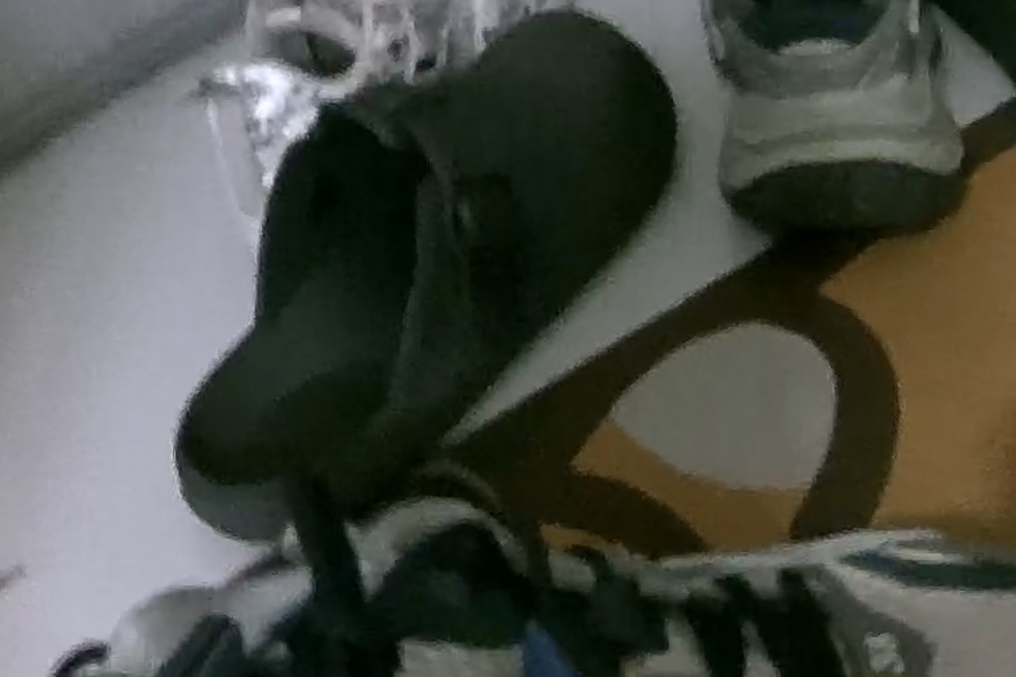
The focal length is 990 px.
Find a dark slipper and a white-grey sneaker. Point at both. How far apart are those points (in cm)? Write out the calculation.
Dark slipper: pixel (448, 213), depth ≈ 33.2 cm
White-grey sneaker: pixel (825, 40), depth ≈ 28.8 cm
Gap in the image plane ≈ 13.6 cm
Depth gap = 33.2 − 28.8 = 4.4 cm
Straight-line distance = √(gap in the image plane² + depth gap²) = √(13.6² + 4.4²) = 14.3 cm
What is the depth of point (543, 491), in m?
0.33
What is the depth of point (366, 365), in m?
0.38
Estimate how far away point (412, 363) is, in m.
0.34
